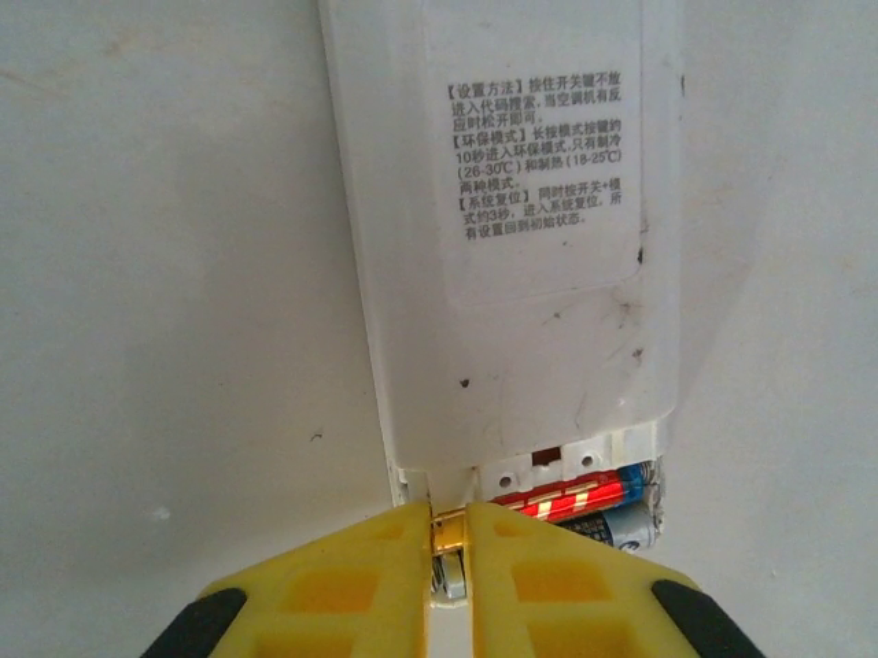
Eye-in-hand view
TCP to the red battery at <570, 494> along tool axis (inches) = 0.2
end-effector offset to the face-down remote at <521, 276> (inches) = right by 0.4 / up by 1.8 / forward by 0.2
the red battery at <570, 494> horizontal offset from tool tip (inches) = right by 0.9
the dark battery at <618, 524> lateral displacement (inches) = right by 1.3
